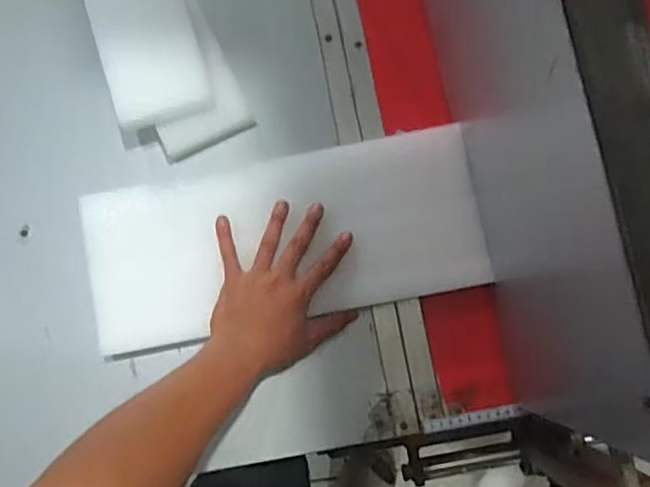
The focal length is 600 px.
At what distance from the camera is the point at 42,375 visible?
0.654m

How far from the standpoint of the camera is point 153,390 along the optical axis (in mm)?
457

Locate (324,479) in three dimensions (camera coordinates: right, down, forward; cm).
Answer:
(-0.2, 55.1, 139.2)

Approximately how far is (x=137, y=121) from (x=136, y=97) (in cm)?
2.6

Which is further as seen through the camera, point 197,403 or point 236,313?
point 236,313

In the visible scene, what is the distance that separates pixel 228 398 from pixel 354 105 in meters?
0.356

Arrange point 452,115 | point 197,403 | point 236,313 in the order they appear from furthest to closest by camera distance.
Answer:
point 452,115 → point 236,313 → point 197,403

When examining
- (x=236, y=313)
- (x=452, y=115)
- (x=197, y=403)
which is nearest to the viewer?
(x=197, y=403)

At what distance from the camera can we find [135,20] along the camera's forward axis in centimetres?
62.3

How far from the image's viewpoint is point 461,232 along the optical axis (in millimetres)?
630

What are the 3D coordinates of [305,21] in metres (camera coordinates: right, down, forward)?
(-0.022, -0.259, 0.698)

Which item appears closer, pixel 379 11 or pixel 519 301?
pixel 519 301

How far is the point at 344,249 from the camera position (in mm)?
619

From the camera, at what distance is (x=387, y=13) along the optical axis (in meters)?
0.694

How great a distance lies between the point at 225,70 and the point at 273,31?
82 mm

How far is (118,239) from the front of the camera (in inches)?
25.20

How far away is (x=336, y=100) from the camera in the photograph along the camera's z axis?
68.4 centimetres

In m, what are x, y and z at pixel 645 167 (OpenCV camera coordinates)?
(0.187, -0.044, 0.349)

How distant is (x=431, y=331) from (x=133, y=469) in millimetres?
350

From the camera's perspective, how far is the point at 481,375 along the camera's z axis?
0.635 m

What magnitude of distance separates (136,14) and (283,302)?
0.338 meters

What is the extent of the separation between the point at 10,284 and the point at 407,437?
47.1 centimetres

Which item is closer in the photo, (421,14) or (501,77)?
(501,77)
